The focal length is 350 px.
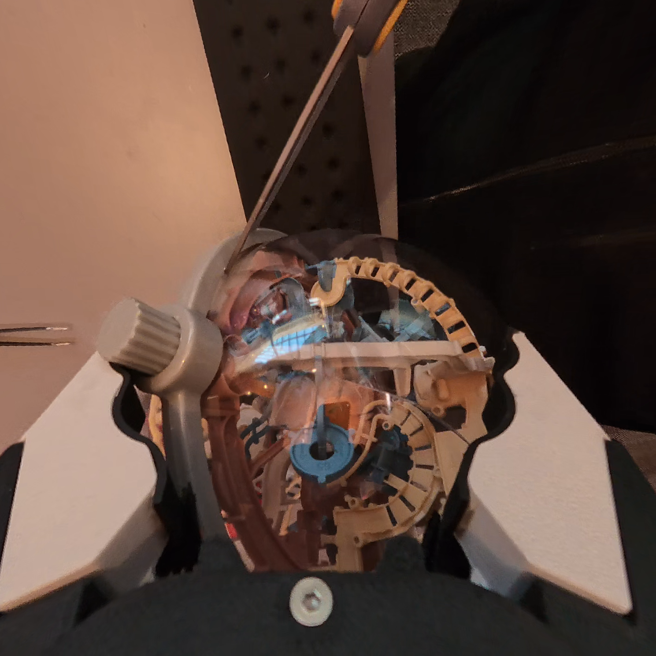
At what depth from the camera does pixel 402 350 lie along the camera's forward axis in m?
0.127

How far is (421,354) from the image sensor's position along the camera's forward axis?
5.02 inches

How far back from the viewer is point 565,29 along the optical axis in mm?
250

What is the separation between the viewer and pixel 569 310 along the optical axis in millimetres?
253

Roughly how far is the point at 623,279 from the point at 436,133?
0.175 meters

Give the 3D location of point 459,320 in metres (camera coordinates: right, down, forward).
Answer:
(0.049, -0.002, 0.135)

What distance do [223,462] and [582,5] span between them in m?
0.338

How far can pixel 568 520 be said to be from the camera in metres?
0.062

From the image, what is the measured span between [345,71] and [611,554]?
0.293m

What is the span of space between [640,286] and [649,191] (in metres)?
0.053

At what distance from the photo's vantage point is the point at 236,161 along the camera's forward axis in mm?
261

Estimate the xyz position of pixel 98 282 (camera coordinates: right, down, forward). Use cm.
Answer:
(-17.8, -3.4, 27.1)

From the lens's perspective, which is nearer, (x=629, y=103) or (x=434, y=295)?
(x=434, y=295)

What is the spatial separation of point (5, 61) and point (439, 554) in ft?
1.181

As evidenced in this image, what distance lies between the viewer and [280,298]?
0.448 feet

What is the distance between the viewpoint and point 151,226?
0.890 feet

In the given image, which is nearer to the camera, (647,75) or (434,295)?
(434,295)

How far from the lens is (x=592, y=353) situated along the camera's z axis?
258 mm

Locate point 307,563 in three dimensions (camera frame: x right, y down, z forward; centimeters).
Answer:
(-0.7, 7.3, 10.4)

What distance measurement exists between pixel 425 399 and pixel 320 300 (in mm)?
53
